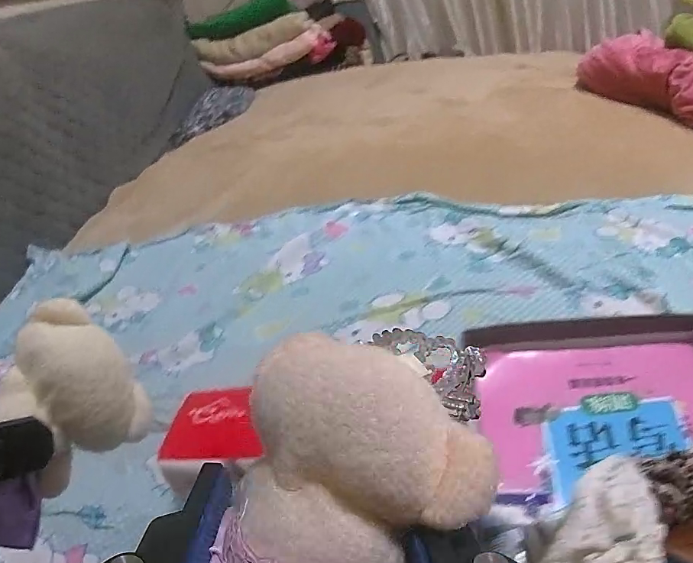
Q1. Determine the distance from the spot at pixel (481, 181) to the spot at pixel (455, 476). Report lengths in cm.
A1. ~63.4 centimeters

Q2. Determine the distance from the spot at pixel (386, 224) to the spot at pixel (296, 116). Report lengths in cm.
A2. ~72.1 centimeters

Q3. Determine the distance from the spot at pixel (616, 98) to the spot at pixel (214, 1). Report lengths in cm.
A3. ~227.2 centimeters

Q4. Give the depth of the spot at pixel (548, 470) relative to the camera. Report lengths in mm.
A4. ~274 millimeters

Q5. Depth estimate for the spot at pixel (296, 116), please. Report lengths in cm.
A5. ~119.7 centimeters

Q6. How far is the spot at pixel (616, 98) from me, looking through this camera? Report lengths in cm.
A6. ~93.2 centimeters

